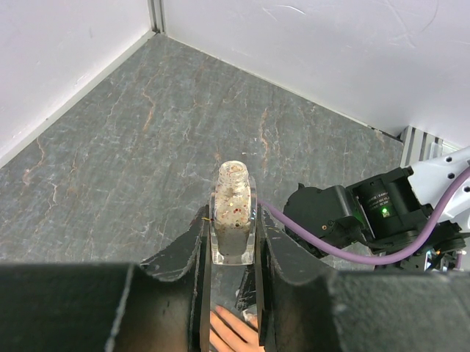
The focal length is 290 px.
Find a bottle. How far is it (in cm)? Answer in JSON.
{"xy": [233, 192], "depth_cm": 12.2}
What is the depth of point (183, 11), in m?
0.751
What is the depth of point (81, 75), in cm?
64.9
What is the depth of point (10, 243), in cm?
47.3
